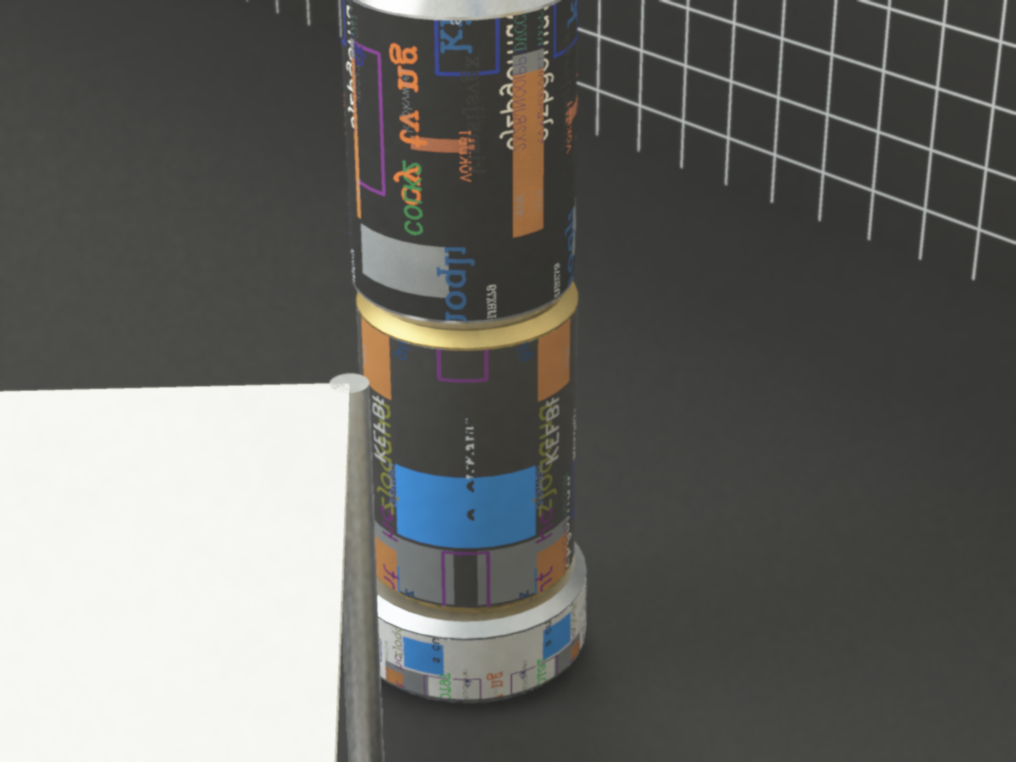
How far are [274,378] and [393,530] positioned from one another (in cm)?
24.1

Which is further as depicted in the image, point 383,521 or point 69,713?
point 383,521

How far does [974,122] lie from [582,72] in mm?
259

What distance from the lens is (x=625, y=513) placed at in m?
0.86

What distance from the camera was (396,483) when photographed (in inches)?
28.28

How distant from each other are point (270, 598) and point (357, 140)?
0.780 ft

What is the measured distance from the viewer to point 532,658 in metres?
0.74

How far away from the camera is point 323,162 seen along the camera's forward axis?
3.823 feet

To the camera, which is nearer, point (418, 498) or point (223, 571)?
point (223, 571)

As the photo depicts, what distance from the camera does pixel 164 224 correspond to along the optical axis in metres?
1.10

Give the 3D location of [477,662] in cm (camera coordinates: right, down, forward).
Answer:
(-1.0, 9.7, 73.8)

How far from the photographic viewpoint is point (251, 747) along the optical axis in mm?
421

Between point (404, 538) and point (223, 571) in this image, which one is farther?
point (404, 538)

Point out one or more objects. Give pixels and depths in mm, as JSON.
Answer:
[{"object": "can", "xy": [472, 455], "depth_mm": 703}]

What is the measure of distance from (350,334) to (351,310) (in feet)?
0.08

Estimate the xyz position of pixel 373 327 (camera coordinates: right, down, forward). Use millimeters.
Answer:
(-44, -18, 697)

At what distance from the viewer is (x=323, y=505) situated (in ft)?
1.63

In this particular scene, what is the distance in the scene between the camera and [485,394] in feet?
2.27
